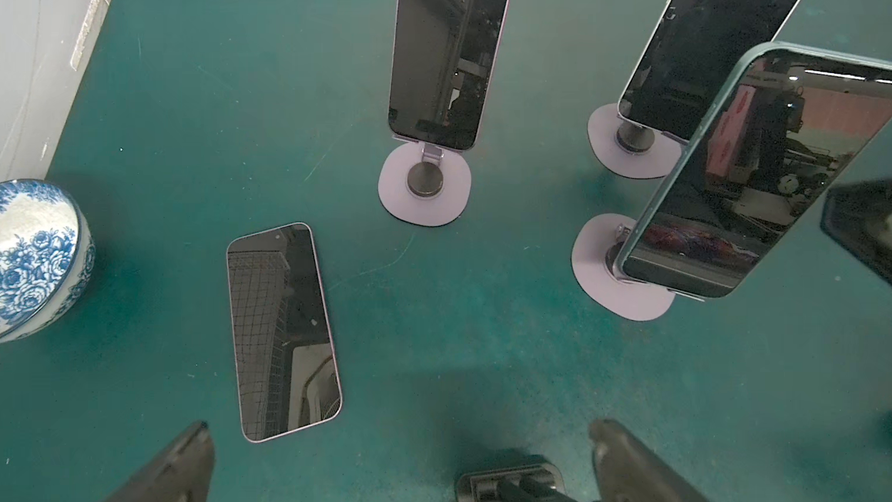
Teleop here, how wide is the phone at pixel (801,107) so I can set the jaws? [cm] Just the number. 7.6
